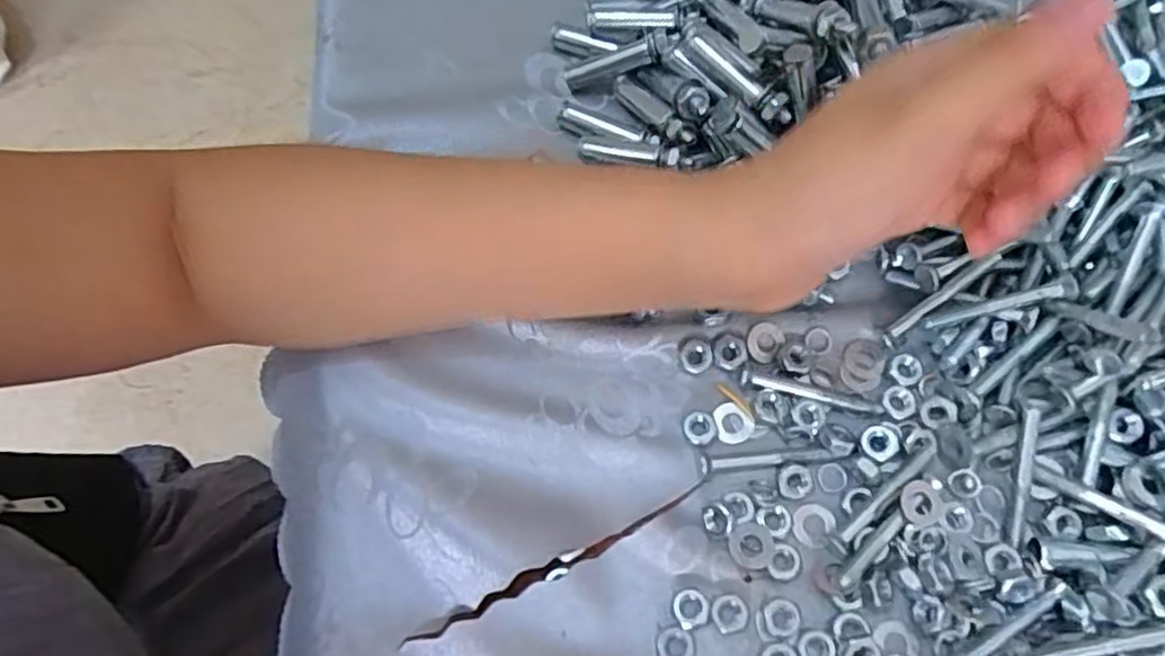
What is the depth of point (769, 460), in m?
0.284
